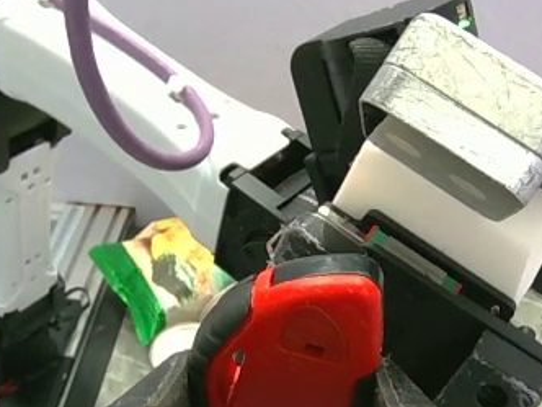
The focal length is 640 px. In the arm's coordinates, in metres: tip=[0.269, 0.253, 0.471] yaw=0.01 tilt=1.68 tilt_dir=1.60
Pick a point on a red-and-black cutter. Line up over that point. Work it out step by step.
Red-and-black cutter: at (283, 363)
Where the gripper would land: (281, 370)
Gap right in the picture: about 0.000 m
Gap up in the picture: about -0.013 m
Picture right, in the arm's axes = (cos(yaw), sin(yaw)) = (cos(0.01), sin(0.01)) = (1.000, 0.010)
Picture up, in the arm's axes = (-sin(yaw), cos(yaw)) = (-0.010, 1.000)
Move = gap right * picture right + gap up * picture up = 0.000 * (1.000, 0.010) + (-0.013) * (-0.010, 1.000) = (0.000, -0.013) m
Goal = tip + move = (0.269, 0.253) + (0.000, -0.013) = (0.269, 0.240) m
Distance to move = sqrt(0.000^2 + (-0.013)^2) = 0.013 m
Lined up to begin with (within 0.02 m)? 0.013 < 0.02, so yes
